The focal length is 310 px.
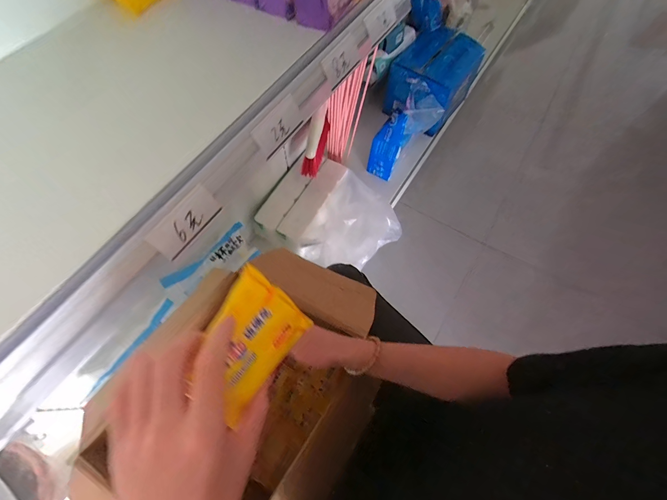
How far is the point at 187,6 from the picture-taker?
40.0 centimetres

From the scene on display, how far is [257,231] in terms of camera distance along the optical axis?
3.434 feet

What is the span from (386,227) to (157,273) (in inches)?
27.47

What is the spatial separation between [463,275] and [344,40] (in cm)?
140.7

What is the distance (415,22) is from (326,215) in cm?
95.8

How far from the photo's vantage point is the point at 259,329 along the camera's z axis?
0.25 meters

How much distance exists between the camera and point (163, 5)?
1.307 feet

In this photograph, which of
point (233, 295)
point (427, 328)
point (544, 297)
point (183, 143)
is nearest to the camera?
point (233, 295)

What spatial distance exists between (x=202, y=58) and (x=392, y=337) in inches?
20.17

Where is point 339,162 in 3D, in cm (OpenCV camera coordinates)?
(2.3, -33.5, 118.4)

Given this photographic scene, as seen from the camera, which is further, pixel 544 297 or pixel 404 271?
pixel 404 271

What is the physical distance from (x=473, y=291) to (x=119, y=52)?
1.63m

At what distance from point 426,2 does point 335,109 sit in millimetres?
745

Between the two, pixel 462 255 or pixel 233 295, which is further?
pixel 462 255

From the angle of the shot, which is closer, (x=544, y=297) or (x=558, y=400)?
(x=558, y=400)

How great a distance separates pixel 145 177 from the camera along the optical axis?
0.48 metres

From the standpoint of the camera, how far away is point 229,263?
2.994 ft

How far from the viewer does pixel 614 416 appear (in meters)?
0.32

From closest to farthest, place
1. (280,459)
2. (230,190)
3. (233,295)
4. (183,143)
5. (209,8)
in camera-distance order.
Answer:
(233,295), (209,8), (183,143), (280,459), (230,190)

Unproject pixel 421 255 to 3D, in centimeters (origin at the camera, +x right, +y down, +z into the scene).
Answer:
(44.3, 2.6, 155.7)

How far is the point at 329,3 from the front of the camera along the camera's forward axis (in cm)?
35.6

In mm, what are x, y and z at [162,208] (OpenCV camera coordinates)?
(-150, -36, 272)

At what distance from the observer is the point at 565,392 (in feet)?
1.12
